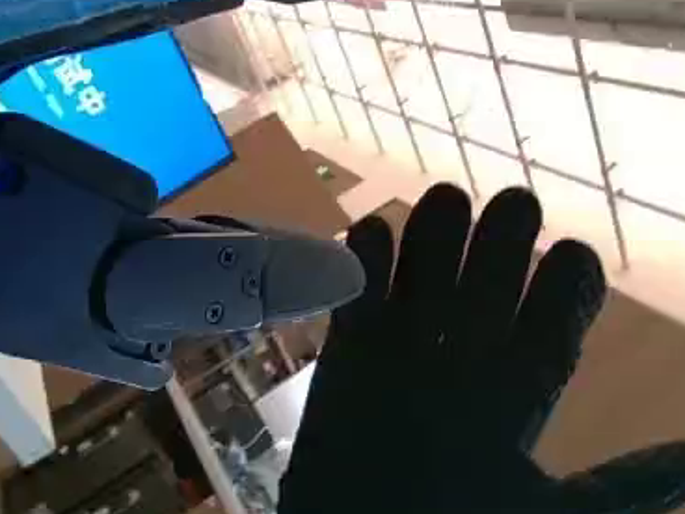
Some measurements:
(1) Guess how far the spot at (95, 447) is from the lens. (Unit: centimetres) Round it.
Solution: 292 centimetres
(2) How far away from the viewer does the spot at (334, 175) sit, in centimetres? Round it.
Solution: 482 centimetres
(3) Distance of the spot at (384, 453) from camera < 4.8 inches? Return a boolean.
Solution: False
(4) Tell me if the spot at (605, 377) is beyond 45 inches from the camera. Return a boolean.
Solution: True
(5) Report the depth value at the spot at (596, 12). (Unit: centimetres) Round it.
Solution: 309 centimetres
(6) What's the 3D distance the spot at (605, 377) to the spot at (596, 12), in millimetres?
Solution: 1509 millimetres
